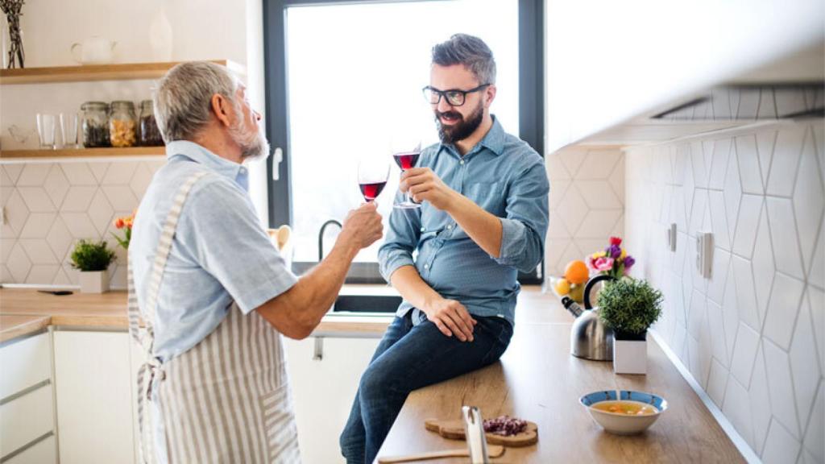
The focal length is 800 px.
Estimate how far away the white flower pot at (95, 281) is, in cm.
332.6
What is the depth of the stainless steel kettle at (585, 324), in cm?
200.8
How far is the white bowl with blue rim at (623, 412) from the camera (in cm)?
146.4
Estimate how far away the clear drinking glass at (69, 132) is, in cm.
327.7
